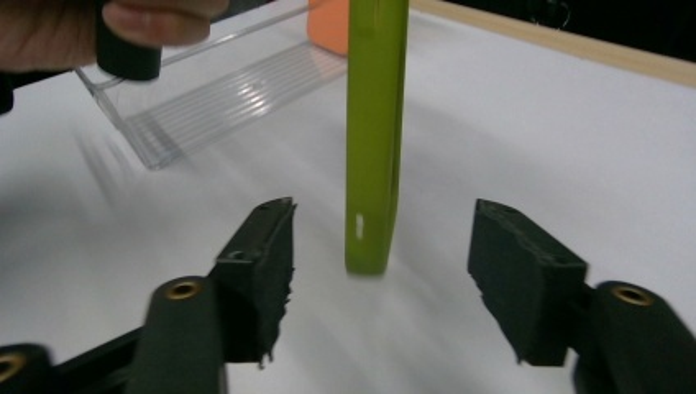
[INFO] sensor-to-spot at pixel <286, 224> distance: 8.7 cm
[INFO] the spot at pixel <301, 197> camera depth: 24.5 cm
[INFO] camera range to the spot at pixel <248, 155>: 28.2 cm
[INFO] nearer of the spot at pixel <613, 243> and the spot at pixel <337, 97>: The spot at pixel <613, 243>
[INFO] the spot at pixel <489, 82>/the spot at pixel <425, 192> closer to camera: The spot at pixel <425, 192>
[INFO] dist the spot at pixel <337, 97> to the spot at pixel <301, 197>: 12.7 cm
